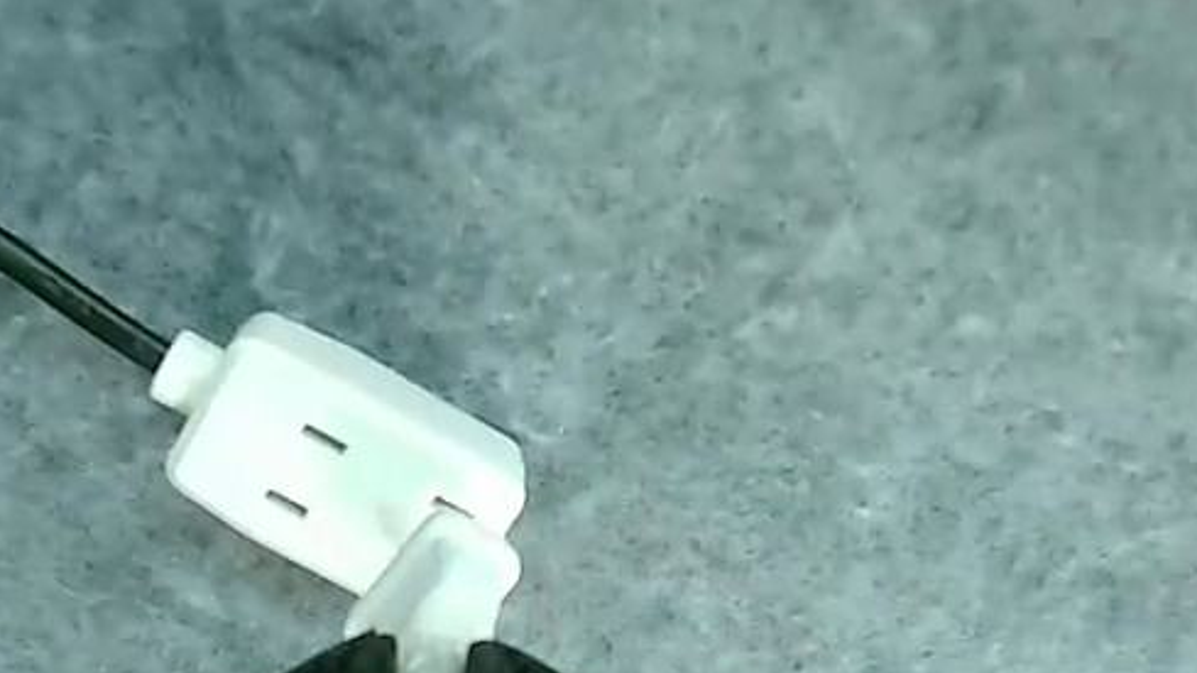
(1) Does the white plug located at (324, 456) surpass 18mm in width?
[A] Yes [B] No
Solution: [A]
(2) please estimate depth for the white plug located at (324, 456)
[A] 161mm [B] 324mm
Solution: [A]
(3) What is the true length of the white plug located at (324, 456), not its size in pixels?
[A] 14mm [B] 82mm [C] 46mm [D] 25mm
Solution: [C]
